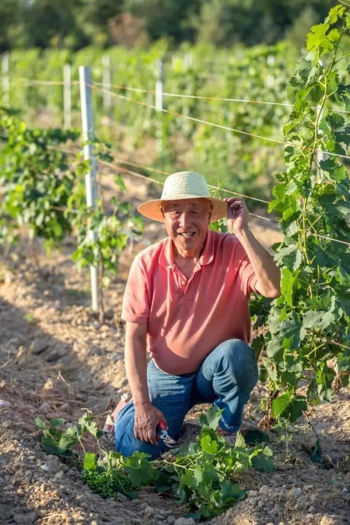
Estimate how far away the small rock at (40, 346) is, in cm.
934.1
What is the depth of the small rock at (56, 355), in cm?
911.5
